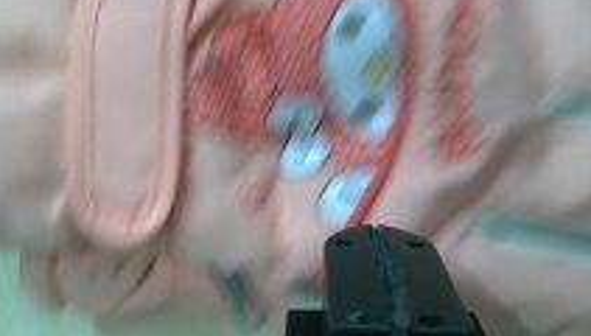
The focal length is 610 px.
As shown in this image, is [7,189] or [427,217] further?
[7,189]

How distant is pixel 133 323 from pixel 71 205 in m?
0.066

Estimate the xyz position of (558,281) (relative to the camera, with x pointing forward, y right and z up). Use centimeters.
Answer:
(10.8, 4.8, -2.1)

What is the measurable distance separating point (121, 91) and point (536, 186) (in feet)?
0.302

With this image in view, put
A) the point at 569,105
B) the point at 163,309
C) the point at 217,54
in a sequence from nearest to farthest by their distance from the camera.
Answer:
the point at 569,105 → the point at 217,54 → the point at 163,309

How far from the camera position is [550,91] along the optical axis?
108 millimetres

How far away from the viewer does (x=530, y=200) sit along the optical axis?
111mm

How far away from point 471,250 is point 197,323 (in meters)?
0.108

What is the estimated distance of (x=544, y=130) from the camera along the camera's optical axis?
11.0 cm

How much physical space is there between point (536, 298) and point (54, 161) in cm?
11.0

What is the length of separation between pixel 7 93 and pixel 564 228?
0.404 ft

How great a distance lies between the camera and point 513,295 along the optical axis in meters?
0.110

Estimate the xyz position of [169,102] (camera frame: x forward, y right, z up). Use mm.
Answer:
(141, -28, 15)

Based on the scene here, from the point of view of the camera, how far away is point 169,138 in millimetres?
141

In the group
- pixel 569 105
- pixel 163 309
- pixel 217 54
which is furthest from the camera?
pixel 163 309

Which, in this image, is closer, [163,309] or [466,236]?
[466,236]

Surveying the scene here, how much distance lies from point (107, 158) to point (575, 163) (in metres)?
0.100

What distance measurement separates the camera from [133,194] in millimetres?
144

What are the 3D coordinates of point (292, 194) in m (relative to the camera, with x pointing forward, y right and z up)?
(0.139, -0.001, -0.006)

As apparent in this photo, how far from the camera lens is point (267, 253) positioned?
141mm

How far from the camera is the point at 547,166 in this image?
0.358 feet

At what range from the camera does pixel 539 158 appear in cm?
11.0
